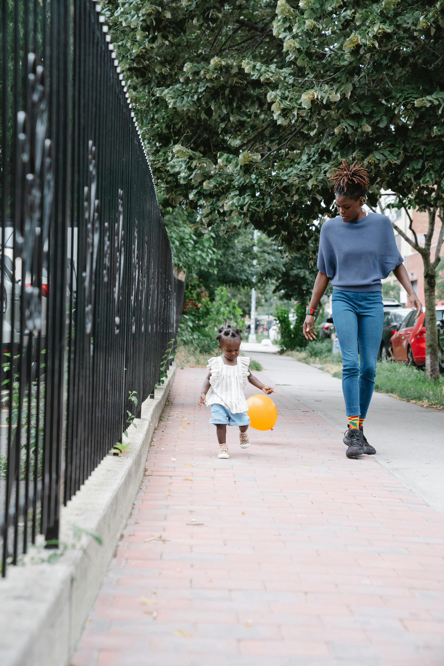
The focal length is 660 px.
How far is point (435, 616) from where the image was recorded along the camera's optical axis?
8.46 ft

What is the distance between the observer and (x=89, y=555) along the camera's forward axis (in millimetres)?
2414

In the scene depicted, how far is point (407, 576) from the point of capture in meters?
2.99

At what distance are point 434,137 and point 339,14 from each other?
227 centimetres

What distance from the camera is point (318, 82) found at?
25.7 feet

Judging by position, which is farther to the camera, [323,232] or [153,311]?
[153,311]

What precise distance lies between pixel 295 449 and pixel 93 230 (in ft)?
11.0

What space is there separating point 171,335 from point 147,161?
255 inches

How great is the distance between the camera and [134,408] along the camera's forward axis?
16.8 feet

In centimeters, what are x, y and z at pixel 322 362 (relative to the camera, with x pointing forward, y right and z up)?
(2016, 307, -90)

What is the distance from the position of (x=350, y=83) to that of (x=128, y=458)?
5.15 m

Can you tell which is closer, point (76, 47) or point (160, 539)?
point (76, 47)

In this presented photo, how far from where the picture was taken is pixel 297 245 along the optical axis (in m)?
9.67

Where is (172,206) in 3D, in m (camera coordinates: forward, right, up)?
(9.69, -0.72, 1.86)

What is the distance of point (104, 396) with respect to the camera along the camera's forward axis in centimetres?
362

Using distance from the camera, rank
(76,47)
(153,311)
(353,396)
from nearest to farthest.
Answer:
1. (76,47)
2. (353,396)
3. (153,311)

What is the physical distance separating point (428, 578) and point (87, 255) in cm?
212

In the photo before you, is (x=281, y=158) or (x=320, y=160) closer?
(x=320, y=160)

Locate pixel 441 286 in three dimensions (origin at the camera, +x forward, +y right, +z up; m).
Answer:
(38.03, 12.59, 2.64)

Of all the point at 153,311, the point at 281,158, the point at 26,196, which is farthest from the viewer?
the point at 281,158

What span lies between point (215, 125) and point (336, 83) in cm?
284

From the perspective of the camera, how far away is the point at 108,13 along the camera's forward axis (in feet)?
32.8

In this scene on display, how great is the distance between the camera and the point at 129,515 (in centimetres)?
370
